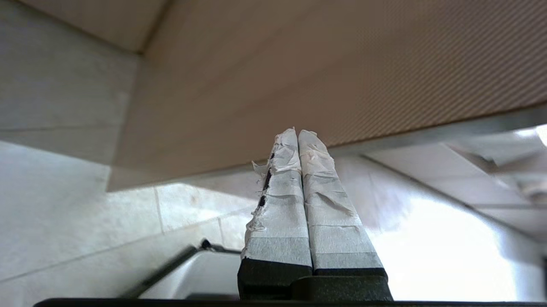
am i right that the spot at (472,260) is further from camera than the spot at (124,25)
Yes
For the spot at (371,159) and the spot at (436,274), which is farther from the camera? Answer in a sentence.
My answer is the spot at (436,274).
quick q: the spot at (407,293) farther from cam than the spot at (71,292)?
Yes
How long would a straight line from the spot at (371,159) to the spot at (407,293) be? Tell me briefly.
Roughly 0.80 m in a straight line.
Range to the spot at (487,234)? Answer in a sentence.
It's about 2.25 m away.
How far apart are the spot at (472,260) and the spot at (71,292) in real space, point to point? Tell me briefly.
Looks like 2.47 m.
